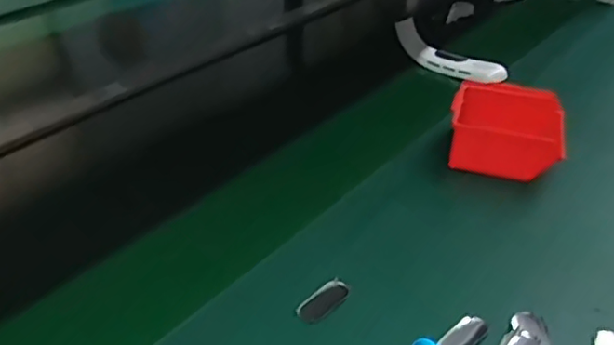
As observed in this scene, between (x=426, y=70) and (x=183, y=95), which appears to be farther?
(x=183, y=95)

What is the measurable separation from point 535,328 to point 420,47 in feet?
1.950

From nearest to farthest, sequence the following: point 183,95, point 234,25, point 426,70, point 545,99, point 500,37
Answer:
point 545,99, point 426,70, point 500,37, point 234,25, point 183,95

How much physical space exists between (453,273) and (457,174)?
149mm

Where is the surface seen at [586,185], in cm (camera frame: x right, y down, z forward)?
(30.6, 1.4, 65.4)

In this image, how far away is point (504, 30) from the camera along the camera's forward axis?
1287mm

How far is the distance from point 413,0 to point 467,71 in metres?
1.510

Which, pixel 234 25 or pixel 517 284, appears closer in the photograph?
pixel 517 284

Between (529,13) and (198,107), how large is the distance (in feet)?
4.546

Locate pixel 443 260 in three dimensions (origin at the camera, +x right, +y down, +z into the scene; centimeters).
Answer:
(14.2, 9.2, 62.4)

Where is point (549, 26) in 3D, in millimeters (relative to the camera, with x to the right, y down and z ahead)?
(492, -296, 1221)

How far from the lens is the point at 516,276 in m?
0.586

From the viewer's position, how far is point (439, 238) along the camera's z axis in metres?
0.632

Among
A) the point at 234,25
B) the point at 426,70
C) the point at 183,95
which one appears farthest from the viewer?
the point at 183,95

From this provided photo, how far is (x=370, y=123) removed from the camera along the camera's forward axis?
3.533 ft

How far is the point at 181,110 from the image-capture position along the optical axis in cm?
233.9

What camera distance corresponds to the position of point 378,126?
3.527 ft

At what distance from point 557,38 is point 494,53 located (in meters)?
0.168

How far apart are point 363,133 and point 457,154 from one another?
37.7 cm

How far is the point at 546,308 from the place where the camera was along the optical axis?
1.861 feet

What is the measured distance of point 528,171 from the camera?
687 mm

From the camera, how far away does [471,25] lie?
1.315 m

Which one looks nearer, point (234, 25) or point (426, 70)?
point (426, 70)
